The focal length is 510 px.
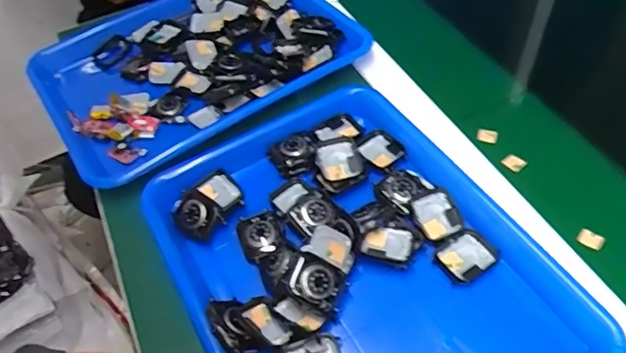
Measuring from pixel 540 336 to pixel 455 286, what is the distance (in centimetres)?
6.8

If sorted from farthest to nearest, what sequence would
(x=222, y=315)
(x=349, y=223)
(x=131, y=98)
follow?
(x=131, y=98) > (x=349, y=223) > (x=222, y=315)

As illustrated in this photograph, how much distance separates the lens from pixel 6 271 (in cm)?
54.4

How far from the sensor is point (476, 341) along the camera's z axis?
14.60 inches

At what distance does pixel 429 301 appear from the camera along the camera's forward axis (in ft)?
1.29

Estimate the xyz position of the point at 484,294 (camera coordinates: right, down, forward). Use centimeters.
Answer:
(13.2, 9.1, 38.9)

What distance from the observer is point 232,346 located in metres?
0.36

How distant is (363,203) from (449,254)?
0.285 feet

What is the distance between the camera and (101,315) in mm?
685

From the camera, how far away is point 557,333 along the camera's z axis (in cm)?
35.7

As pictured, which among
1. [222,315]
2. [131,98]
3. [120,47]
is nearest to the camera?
[222,315]

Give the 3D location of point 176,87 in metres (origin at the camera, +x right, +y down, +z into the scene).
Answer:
(-0.151, -0.098, 0.563)

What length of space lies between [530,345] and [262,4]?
48.8cm

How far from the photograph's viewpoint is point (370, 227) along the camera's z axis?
1.340ft

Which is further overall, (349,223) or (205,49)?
(205,49)

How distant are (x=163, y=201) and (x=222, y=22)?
274 mm

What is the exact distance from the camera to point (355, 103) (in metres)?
0.50

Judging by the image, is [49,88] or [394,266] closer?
[394,266]

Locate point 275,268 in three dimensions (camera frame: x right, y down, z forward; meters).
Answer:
(-0.029, 0.071, 0.391)

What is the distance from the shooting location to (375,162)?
1.567 ft

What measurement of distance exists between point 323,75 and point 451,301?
27.3 cm

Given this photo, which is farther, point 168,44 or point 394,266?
point 168,44

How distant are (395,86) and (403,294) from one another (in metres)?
0.25
